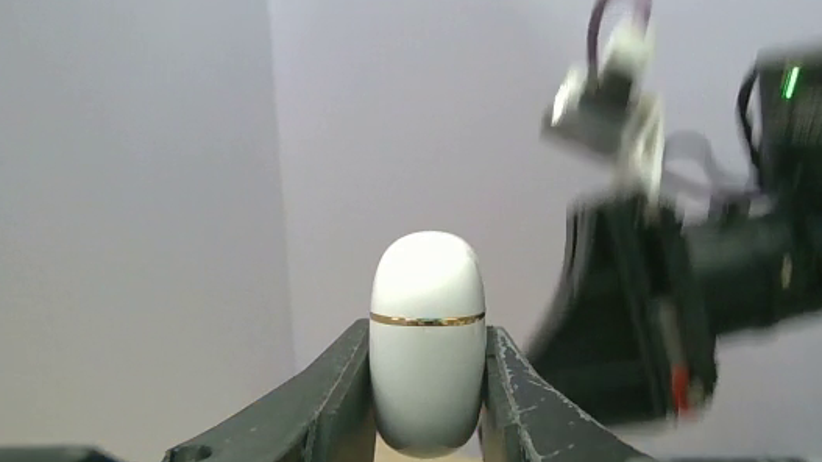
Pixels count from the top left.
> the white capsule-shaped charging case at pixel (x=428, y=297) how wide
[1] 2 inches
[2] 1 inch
[2] 1 inch
